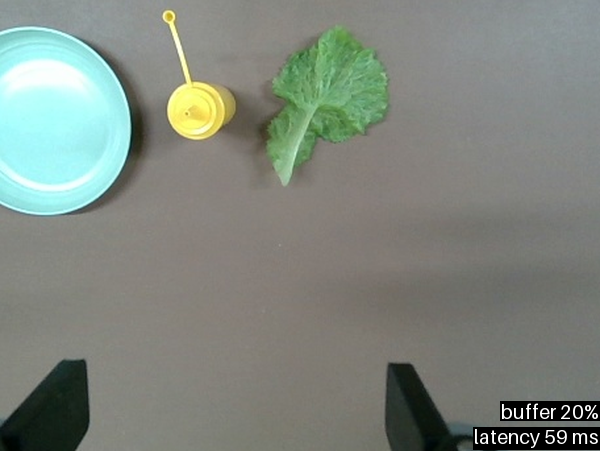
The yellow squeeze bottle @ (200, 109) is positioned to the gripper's left.
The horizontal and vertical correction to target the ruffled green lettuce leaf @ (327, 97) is 7.0 cm right and 11.1 cm up.
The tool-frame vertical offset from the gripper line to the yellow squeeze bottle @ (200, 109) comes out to 9.4 cm up.
